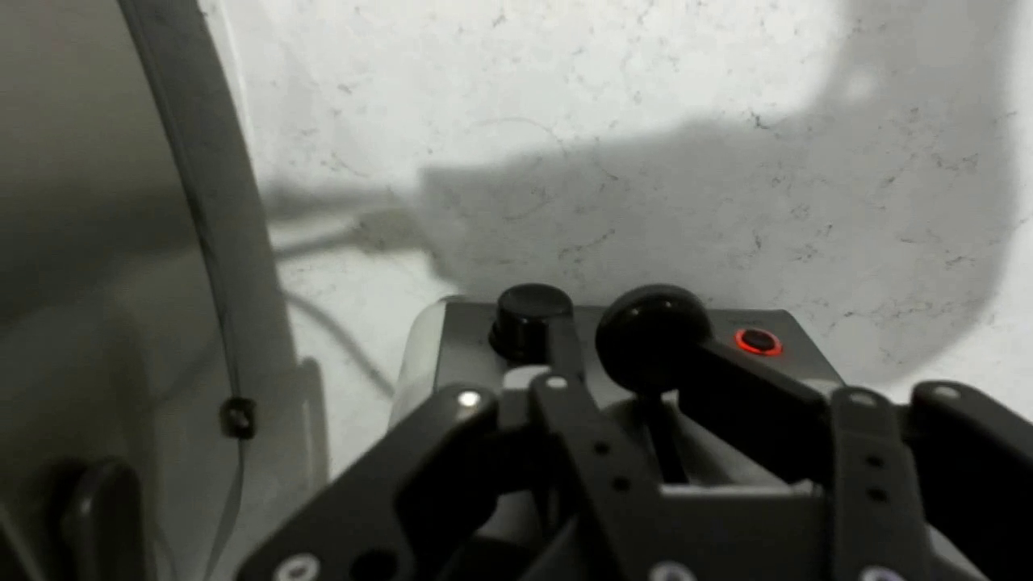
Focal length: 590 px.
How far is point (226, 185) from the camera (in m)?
0.220
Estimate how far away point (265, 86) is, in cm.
20.3
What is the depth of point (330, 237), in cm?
23.2
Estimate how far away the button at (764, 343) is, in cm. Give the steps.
True size ≈ 1.6 cm
Opposite edges: (733, 338), (782, 346)
Size in pixels = √((782 − 733)² + (346 − 338)²) = 50 px
Distance = focal length × true size ÷ size in pixels = 590 × 1.6 ÷ 50 = 18.9 cm
